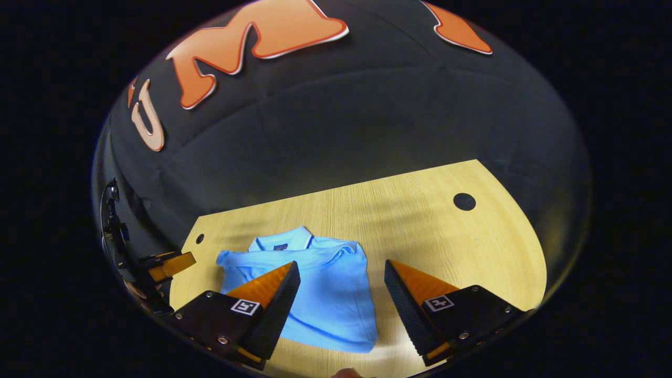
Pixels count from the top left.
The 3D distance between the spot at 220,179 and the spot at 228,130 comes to twenty centimetres.
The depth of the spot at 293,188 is forty-four centimetres.
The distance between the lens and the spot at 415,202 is thirty-four centimetres.
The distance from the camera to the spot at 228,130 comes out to twenty-seven centimetres.
